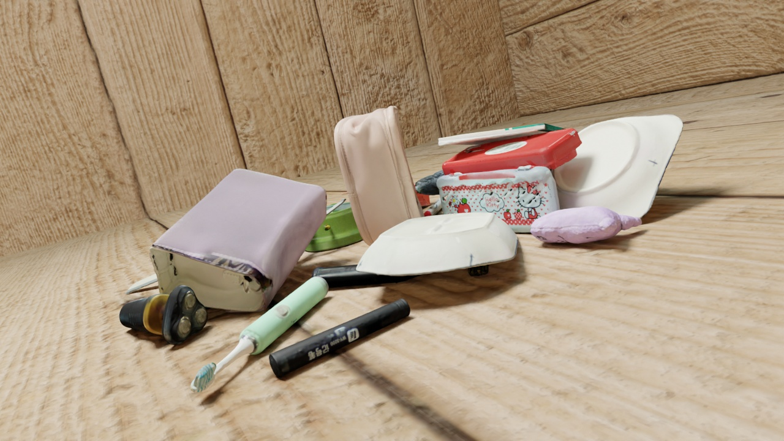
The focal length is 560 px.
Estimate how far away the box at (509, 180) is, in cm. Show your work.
Opposite edges: (436, 182), (576, 156)
Physical size parallel to the image plane ≈ 18.8 cm
Apparent size = sqrt((576 - 436)^2 + (182 - 156)^2) = 142 px
Distance = focal length * physical size / apparent size = 560 * 18.8 / 142 = 74.1 cm
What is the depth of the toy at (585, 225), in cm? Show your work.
Opposite edges: (530, 231), (640, 219)
Physical size parallel to the image plane ≈ 11.9 cm
Apparent size = sqrt((640 - 530)^2 + (231 - 219)^2) = 111 px
Distance = focal length * physical size / apparent size = 560 * 11.9 / 111 = 60.0 cm
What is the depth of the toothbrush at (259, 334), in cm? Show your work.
Opposite edges: (194, 390), (324, 278)
Physical size parallel to the image plane ≈ 16.2 cm
Apparent size = sqrt((324 - 194)^2 + (390 - 278)^2) = 172 px
Distance = focal length * physical size / apparent size = 560 * 16.2 / 172 = 52.7 cm
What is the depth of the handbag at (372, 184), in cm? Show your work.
Opposite edges: (345, 117), (376, 239)
Physical size parallel to the image plane ≈ 19.2 cm
Apparent size = sqrt((376 - 345)^2 + (239 - 117)^2) = 126 px
Distance = focal length * physical size / apparent size = 560 * 19.2 / 126 = 85.3 cm
